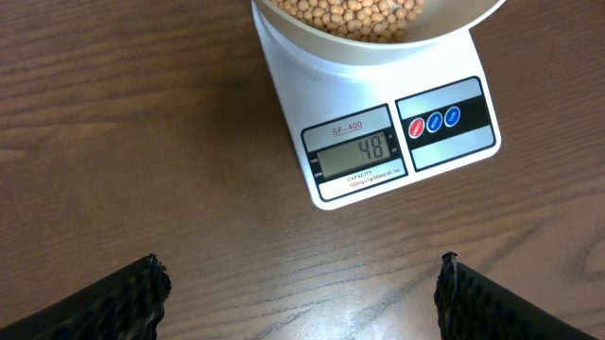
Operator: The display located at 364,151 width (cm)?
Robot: Around 2.0cm.
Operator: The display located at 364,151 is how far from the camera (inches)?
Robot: Around 8.8in.
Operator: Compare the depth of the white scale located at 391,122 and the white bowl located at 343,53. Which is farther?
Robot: The white scale.
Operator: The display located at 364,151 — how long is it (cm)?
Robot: Around 5.1cm.
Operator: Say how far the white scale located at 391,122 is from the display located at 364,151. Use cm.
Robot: Around 2.9cm.
